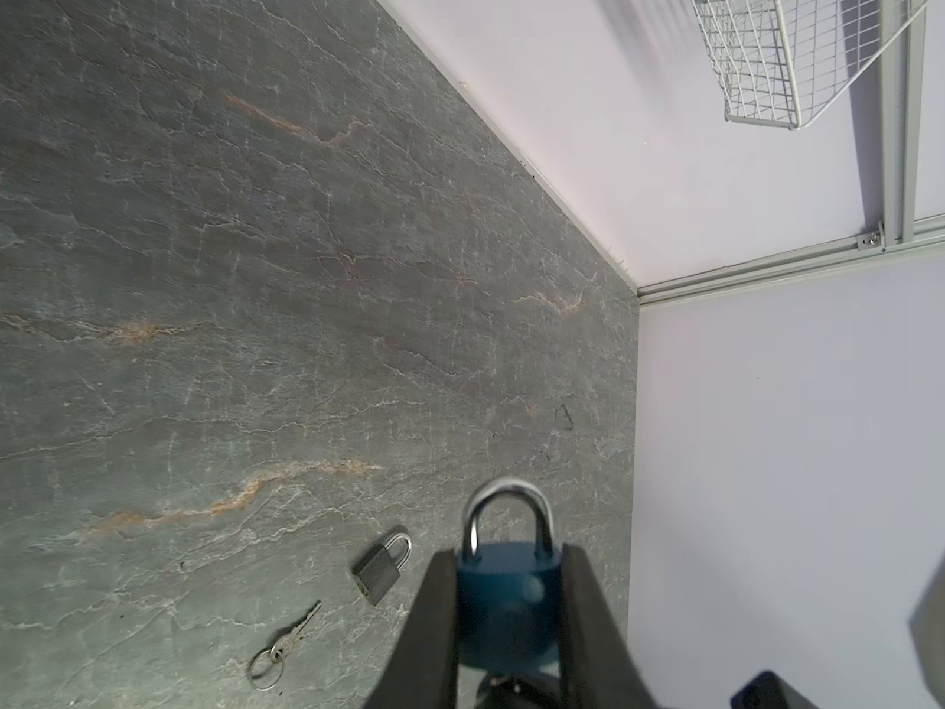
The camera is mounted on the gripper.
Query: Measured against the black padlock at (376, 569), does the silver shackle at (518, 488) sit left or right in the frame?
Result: right
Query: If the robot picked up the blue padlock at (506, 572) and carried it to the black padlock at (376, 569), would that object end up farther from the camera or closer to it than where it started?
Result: farther
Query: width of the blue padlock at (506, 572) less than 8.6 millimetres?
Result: No.
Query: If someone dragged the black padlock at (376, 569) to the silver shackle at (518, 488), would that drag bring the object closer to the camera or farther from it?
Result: closer
